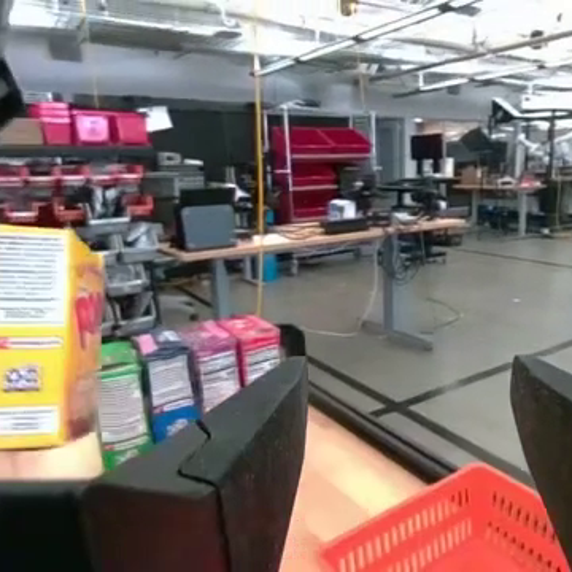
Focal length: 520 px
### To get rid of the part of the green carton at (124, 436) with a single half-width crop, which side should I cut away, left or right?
left

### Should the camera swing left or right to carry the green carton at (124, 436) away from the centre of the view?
right

